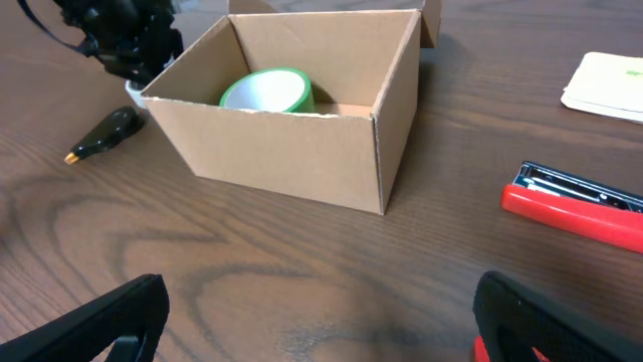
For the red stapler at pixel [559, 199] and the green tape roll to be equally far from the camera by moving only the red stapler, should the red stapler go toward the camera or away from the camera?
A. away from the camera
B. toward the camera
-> A. away from the camera
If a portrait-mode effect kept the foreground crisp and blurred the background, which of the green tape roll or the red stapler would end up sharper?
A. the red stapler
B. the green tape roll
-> A. the red stapler
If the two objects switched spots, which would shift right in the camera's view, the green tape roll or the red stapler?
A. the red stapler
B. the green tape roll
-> B. the green tape roll
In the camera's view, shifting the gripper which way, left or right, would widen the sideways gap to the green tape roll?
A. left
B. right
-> B. right
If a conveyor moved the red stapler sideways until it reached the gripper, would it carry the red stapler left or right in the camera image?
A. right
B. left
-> B. left
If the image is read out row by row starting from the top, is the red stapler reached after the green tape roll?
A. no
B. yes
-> B. yes
